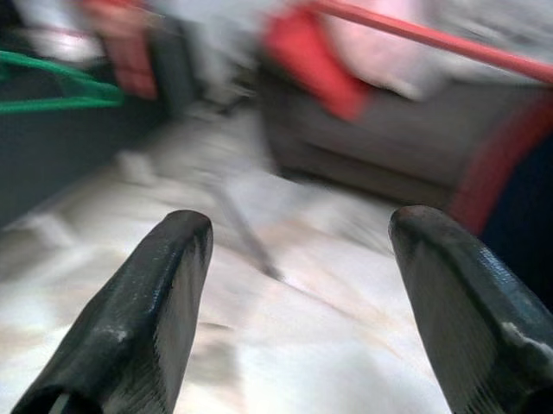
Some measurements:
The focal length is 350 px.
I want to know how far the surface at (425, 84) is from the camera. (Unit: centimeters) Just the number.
93.6
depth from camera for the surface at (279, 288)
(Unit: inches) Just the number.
40.4
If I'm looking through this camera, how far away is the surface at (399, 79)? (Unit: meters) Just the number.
0.938
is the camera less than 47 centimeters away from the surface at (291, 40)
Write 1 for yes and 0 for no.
0
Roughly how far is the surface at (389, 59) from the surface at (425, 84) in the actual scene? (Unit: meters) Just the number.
0.128
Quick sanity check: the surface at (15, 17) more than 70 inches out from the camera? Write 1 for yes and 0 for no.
0
